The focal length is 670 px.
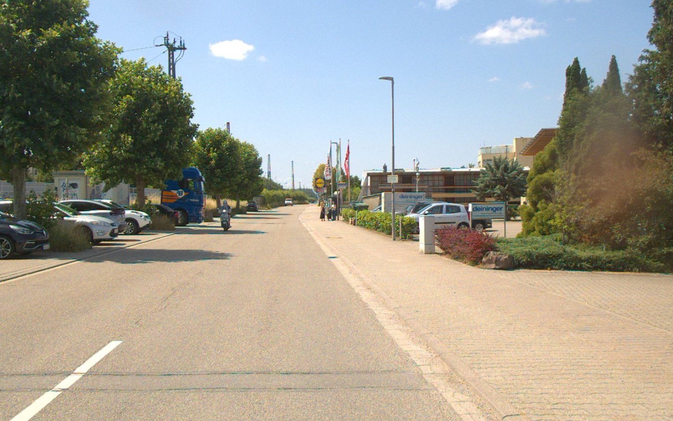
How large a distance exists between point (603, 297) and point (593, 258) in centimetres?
443

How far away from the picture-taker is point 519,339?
743cm

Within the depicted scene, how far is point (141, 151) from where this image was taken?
35.7 m

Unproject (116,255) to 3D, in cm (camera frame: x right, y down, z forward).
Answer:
(-645, 127, 1971)

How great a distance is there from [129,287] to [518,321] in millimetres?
7043

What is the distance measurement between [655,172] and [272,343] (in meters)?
11.2

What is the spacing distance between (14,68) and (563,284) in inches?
644

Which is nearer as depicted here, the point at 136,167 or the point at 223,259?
the point at 223,259

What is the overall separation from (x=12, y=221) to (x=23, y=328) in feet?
36.1

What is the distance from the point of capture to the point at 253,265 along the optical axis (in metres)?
16.6

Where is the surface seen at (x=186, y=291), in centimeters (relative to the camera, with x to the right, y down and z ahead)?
(-261, 134, 1171)

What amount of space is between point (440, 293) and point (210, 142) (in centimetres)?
6166

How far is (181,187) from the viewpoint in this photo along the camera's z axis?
43533 mm

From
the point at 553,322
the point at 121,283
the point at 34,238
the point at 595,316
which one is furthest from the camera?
the point at 34,238

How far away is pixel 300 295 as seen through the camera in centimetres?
1135

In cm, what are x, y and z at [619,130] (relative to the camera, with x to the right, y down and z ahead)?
(783, -210, 1869)

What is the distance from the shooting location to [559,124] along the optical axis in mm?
19251

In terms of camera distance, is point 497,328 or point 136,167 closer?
point 497,328

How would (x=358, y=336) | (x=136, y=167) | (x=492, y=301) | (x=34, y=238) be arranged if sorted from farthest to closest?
(x=136, y=167), (x=34, y=238), (x=492, y=301), (x=358, y=336)

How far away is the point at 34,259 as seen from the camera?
1752cm

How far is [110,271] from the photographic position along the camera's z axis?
1509 cm

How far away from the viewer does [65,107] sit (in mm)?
20289
